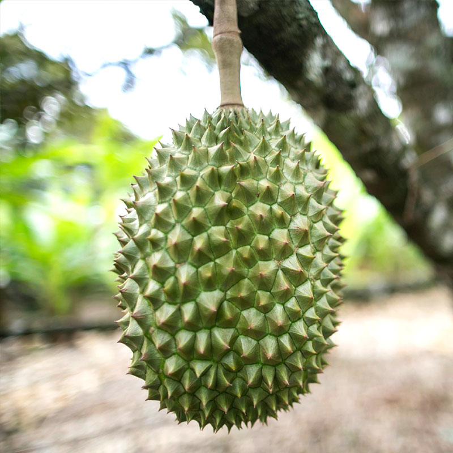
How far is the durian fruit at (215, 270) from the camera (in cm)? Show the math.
Edge pixels: (227, 110), (227, 430)
Actual size: about 21.7 cm
Size in pixels = 430 - 110 = 320 px
Focal length: about 520 px
Distance = focal length * actual size / size in pixels = 520 * 21.7 / 320 = 35.3 cm
